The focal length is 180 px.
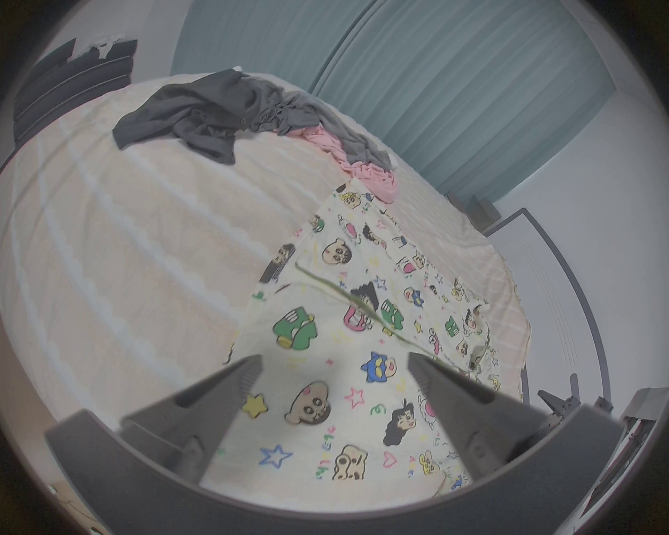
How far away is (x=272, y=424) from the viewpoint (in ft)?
0.398

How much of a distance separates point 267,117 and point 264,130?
0.034 m

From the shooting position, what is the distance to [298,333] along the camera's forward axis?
175mm

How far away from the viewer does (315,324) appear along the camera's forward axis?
7.35 inches

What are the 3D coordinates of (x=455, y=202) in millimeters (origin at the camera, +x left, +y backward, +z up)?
(-1062, -1330, 568)

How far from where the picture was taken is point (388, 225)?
1.188ft

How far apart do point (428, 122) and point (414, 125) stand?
0.343 ft

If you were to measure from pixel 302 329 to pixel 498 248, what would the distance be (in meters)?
1.560

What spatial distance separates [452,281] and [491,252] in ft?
1.787

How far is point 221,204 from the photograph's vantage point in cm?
20.3

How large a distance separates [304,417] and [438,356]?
24.6 centimetres

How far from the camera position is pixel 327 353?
0.591 feet

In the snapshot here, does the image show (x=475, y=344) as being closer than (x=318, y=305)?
No

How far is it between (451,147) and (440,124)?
0.199 meters

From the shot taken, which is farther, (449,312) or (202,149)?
(449,312)

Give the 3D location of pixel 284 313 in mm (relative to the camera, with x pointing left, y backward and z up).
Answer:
(48, -170, -45)

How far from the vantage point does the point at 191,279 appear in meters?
0.147

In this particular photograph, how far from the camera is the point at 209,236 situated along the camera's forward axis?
17.7cm

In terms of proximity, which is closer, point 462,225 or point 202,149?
point 202,149

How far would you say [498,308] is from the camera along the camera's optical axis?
52.2 cm

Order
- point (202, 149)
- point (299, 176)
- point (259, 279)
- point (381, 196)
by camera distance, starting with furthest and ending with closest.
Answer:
point (381, 196) → point (299, 176) → point (202, 149) → point (259, 279)

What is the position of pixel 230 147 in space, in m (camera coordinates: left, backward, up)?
(0.167, -0.234, 0.195)

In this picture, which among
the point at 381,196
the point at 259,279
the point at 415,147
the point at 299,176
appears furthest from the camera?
the point at 415,147
